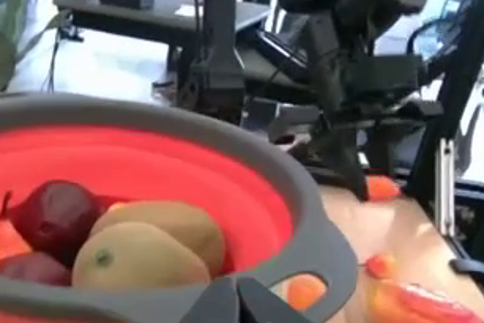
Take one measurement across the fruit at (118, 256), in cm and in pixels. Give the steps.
True size ≈ 4.6 cm
Opposite edges: (78, 258), (193, 253)
Size in the image = √((193 - 78)² + (258 - 253)²) = 115 px
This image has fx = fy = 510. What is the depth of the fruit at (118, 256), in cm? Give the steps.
Depth = focal length × true size / size in the image = 510 × 4.6 / 115 = 20.4 cm
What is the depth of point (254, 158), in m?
0.282
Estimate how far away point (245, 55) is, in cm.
129.9
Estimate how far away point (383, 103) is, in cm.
50.2
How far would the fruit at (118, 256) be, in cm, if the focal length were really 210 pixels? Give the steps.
Depth = focal length × true size / size in the image = 210 × 4.6 / 115 = 8.4 cm
